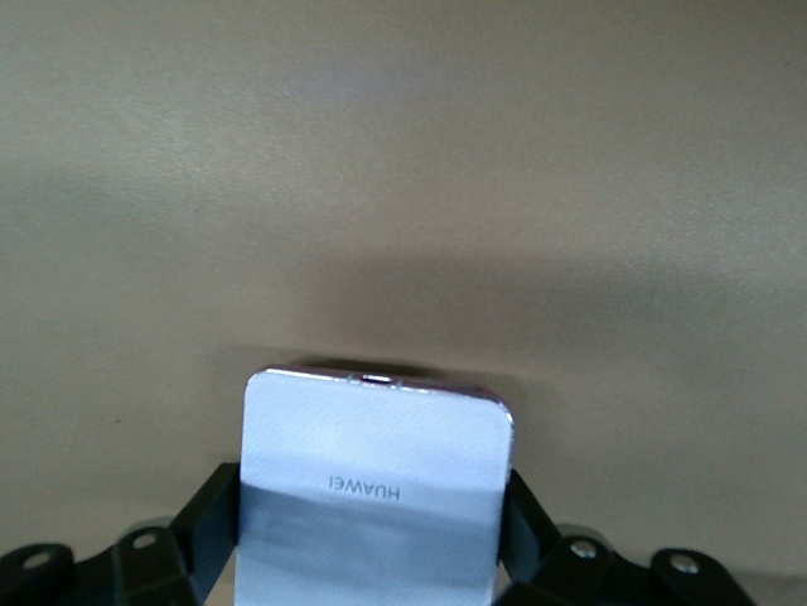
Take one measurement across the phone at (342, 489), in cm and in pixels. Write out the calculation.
True size ≈ 7.2 cm
Edge pixels: (241, 485), (502, 497)
Size in pixels = √((502 - 241)² + (497 - 485)²) = 261 px
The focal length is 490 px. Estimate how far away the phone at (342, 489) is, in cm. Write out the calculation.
Distance = focal length · true size / size in pixels = 490 · 7.2 / 261 = 13.5 cm
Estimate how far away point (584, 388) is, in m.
0.161
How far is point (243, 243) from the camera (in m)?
0.155
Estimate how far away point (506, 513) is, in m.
0.130
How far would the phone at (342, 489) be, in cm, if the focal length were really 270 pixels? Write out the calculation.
Distance = focal length · true size / size in pixels = 270 · 7.2 / 261 = 7.4 cm
